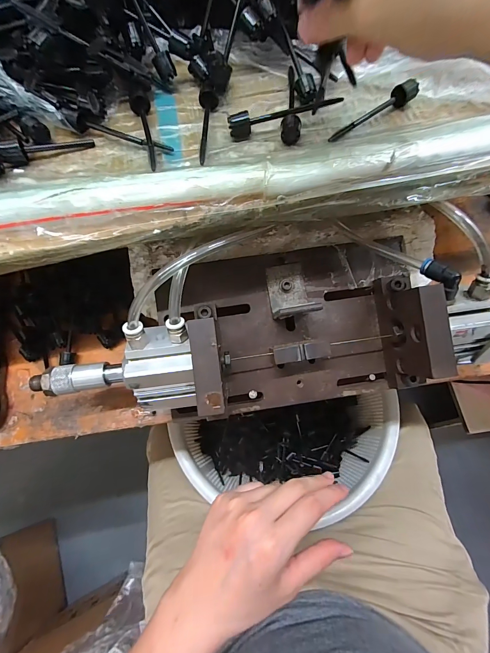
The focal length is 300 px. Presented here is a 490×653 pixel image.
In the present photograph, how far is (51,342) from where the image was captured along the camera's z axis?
1.077 feet

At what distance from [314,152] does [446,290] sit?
14.4 cm

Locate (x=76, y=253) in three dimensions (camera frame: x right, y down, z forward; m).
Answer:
(-0.115, -0.050, 0.208)

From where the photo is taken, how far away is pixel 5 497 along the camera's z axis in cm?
93.1

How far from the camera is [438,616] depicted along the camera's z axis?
1.140 ft

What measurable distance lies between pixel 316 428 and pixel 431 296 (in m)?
0.343

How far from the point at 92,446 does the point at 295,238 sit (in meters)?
1.084

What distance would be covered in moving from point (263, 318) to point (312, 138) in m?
0.153

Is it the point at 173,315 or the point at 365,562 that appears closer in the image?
the point at 173,315

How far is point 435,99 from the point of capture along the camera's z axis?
0.247 m

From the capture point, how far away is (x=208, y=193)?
0.661 ft

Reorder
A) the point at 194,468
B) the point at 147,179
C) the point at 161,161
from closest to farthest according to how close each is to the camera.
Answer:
1. the point at 147,179
2. the point at 161,161
3. the point at 194,468

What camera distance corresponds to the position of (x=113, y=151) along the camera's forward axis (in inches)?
9.19

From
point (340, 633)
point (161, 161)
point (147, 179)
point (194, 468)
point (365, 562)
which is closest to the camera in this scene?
point (147, 179)

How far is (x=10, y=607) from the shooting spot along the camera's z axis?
23.67 inches

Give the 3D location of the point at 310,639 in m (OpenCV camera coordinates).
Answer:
(0.060, 0.284, 0.277)

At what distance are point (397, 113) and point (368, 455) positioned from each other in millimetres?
458

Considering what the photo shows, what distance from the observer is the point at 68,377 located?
24.6 centimetres

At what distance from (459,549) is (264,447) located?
28.6cm

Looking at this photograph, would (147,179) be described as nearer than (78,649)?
Yes

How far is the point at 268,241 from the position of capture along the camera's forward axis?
0.312m

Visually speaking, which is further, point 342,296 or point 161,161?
point 342,296

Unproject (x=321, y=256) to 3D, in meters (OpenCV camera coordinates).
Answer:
(0.074, -0.068, 0.297)
